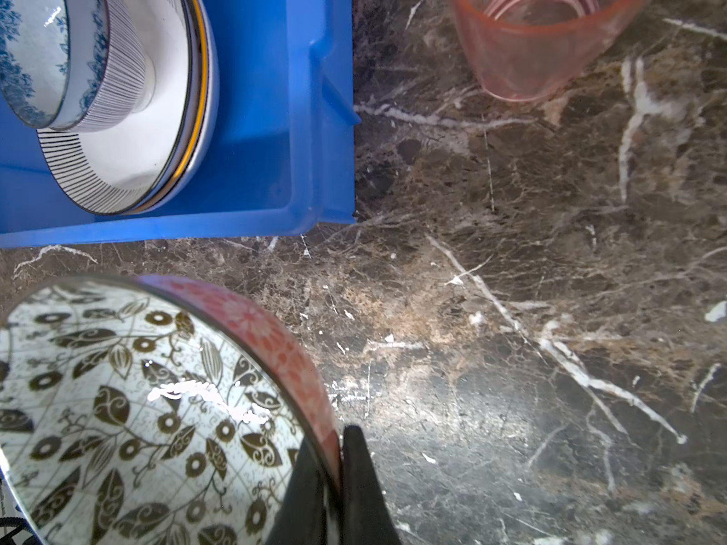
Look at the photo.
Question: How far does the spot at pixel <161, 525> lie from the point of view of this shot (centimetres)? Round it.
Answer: It's 11 cm away.

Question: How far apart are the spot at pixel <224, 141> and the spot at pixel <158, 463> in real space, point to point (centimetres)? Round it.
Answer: ~24 cm

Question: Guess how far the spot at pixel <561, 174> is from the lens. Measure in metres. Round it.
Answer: Close to 0.19 m.

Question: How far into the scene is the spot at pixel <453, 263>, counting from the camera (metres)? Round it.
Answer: I'd say 0.22 m.

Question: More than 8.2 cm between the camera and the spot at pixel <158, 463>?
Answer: yes

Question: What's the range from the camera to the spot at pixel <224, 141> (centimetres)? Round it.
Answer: About 26 cm from the camera.

